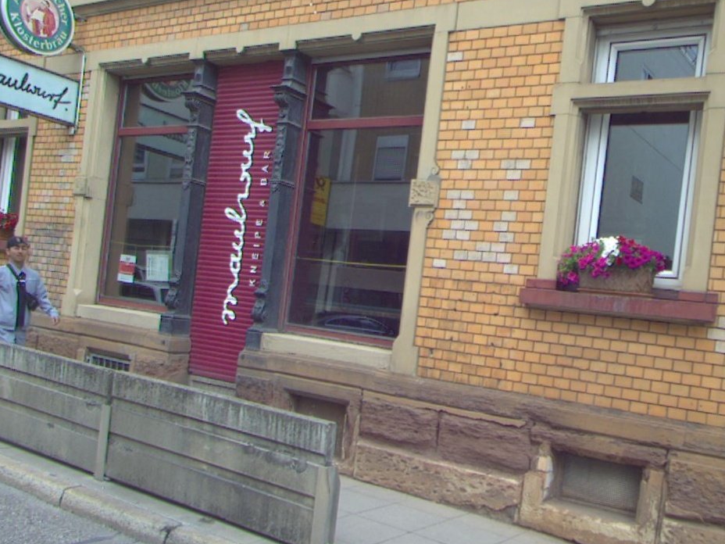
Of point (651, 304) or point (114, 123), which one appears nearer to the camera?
point (651, 304)

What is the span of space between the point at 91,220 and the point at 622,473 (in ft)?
22.1

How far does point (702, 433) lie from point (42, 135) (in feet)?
27.8

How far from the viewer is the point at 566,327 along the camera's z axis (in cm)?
547

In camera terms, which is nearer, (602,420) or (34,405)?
(602,420)

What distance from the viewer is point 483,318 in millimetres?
5932

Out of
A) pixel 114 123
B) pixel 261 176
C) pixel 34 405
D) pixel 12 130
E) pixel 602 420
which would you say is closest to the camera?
pixel 602 420

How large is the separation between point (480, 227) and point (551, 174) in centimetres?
70

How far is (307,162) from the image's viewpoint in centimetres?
764

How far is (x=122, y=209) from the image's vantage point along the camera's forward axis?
9.71m

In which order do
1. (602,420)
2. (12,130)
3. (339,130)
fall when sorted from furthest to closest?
(12,130), (339,130), (602,420)

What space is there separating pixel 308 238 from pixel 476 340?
246 cm

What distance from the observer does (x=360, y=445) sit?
642 cm

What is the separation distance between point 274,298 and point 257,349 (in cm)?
49

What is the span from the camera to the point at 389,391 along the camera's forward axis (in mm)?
6342

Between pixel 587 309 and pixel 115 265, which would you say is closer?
pixel 587 309

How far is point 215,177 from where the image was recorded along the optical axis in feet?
27.5

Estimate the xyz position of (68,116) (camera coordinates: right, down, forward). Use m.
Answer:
(-3.33, -1.70, 9.60)

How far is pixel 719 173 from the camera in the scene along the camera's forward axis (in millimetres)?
4904

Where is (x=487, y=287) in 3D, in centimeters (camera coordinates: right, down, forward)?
(98, 11, 595)

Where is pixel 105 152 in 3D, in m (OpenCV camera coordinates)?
(-2.90, -1.30, 9.50)

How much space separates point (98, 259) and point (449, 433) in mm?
5311

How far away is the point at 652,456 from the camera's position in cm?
491
